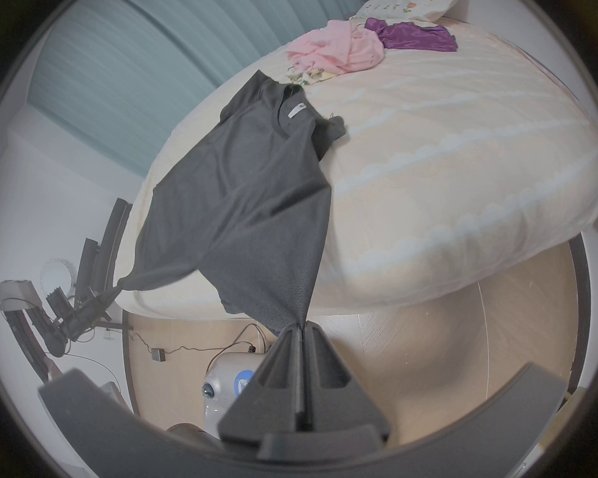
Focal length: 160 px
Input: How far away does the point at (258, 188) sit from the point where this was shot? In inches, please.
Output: 7.1in
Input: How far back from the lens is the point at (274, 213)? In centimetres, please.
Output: 16.4cm
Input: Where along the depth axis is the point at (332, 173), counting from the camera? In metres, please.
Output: 0.158m
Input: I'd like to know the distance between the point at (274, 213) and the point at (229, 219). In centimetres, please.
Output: 7.4cm
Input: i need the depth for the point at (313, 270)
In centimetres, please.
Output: 12.4cm
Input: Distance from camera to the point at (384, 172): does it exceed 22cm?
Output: no
